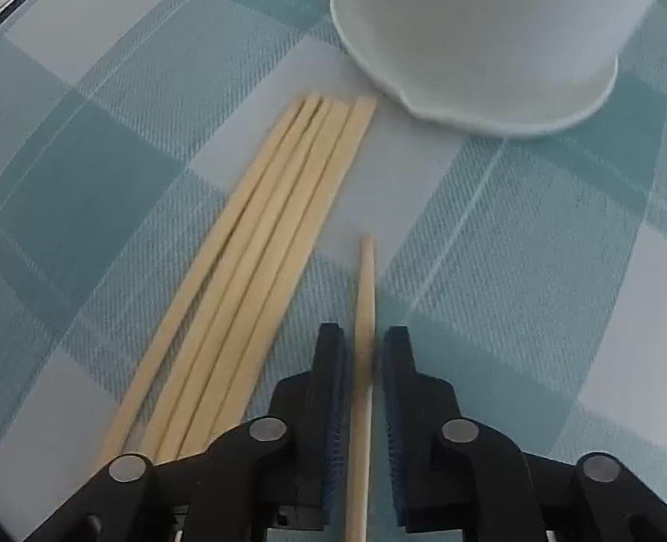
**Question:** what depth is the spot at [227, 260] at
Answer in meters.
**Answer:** 0.139 meters

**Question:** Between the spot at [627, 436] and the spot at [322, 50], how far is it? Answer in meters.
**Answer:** 0.177 meters

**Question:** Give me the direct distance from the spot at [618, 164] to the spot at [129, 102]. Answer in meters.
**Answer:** 0.190 meters

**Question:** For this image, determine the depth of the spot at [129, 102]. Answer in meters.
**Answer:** 0.156 meters

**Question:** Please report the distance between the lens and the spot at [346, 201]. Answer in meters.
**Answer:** 0.144 meters

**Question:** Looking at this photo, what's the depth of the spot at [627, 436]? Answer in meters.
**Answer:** 0.122 meters

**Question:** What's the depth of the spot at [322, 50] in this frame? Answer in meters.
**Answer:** 0.161 meters

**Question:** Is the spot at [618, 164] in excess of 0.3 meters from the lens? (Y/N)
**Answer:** N

